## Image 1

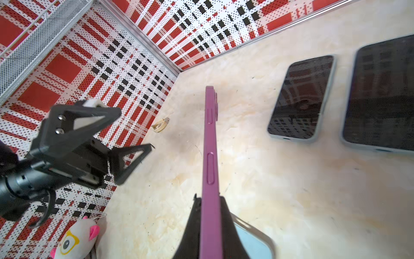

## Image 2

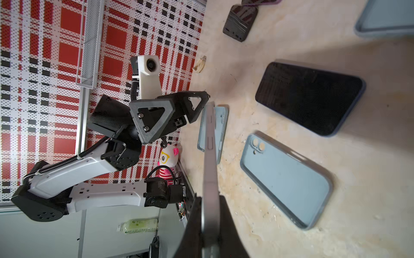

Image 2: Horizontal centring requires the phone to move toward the left.
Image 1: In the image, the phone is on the right.
